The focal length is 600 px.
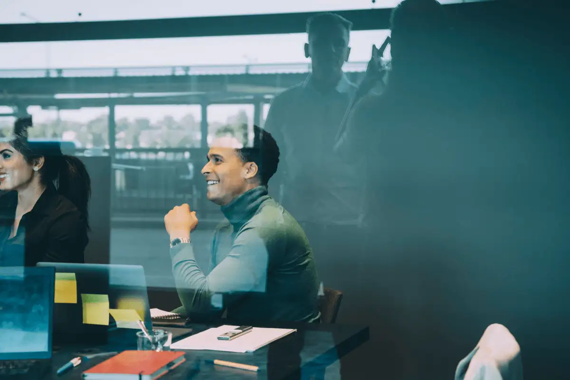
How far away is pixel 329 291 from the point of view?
8.95 ft

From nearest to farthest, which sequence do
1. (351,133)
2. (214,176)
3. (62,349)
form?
(62,349) < (214,176) < (351,133)

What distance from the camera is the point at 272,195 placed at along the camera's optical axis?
3.58m

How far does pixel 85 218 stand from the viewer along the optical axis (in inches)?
137

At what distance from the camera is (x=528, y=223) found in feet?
10.9

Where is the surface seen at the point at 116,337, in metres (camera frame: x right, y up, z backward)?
(-0.52, -0.46, -1.84)

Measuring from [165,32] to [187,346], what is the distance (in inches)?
102

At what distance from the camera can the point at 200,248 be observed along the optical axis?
356 cm

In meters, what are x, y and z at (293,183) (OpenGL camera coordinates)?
(0.05, 0.04, -3.63)

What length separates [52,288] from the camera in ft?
5.69

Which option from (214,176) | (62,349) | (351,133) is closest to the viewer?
(62,349)

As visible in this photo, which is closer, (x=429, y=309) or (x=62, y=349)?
(x=62, y=349)

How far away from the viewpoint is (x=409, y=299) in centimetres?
348

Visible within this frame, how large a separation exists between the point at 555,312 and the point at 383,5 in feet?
6.57

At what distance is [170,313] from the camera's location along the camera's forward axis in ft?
7.66

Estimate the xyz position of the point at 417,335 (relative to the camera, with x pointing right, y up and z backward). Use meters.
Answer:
(0.77, -0.85, -3.48)

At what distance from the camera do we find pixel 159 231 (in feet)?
12.4

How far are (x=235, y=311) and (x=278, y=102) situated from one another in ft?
5.11

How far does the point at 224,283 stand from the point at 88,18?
256cm

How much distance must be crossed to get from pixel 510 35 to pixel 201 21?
6.13ft

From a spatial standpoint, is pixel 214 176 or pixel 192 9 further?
pixel 192 9

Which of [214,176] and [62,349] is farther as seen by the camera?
[214,176]

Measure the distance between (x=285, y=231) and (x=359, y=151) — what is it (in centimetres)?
122
